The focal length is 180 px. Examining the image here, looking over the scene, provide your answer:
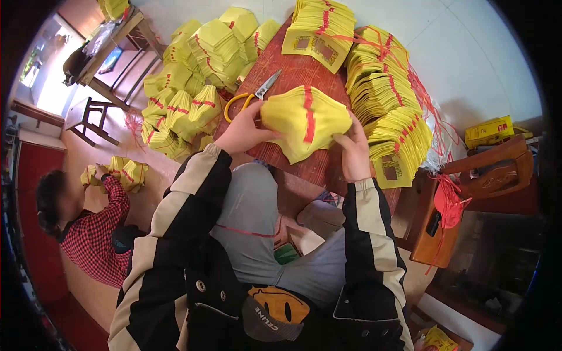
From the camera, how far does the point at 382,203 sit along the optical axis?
32.8 centimetres

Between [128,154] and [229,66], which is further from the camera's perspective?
[128,154]

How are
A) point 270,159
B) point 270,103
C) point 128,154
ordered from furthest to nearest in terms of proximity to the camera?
1. point 128,154
2. point 270,159
3. point 270,103

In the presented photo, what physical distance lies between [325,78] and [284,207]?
2.149ft

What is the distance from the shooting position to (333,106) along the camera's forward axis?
0.360 m

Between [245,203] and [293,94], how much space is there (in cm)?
25.7

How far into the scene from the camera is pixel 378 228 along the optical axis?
0.319 meters

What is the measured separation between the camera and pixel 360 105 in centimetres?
45.3

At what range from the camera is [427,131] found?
15.15 inches

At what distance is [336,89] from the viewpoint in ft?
1.629

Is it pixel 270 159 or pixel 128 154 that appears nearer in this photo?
pixel 270 159

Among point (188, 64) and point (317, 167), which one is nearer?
point (317, 167)

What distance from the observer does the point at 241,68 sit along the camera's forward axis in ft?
2.617

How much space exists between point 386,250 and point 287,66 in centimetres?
57.3

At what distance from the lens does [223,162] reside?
13.53 inches

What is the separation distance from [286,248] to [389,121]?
50.4 centimetres

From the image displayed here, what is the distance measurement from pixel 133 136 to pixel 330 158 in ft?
3.882

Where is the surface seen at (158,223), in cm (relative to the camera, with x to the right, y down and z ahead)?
(-21.4, 8.4, 26.9)

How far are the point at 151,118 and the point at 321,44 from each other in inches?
30.32

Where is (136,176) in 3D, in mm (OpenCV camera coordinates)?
(-784, -5, 785)

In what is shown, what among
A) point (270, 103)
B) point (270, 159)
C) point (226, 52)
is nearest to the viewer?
point (270, 103)

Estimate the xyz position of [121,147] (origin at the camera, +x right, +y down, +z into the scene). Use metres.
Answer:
(-1.061, -0.202, 0.872)

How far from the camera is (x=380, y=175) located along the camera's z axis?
1.560ft
